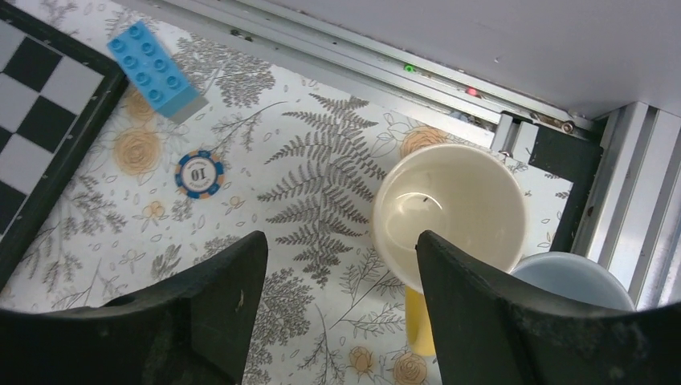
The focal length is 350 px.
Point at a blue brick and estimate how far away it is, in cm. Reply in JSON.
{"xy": [152, 71], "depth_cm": 25.1}
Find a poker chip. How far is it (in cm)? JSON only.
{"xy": [199, 172], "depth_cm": 28.2}
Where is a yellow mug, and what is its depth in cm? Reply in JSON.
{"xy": [450, 200], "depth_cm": 24.4}
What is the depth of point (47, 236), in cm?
28.0
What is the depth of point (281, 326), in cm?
27.4
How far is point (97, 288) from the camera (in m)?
0.277
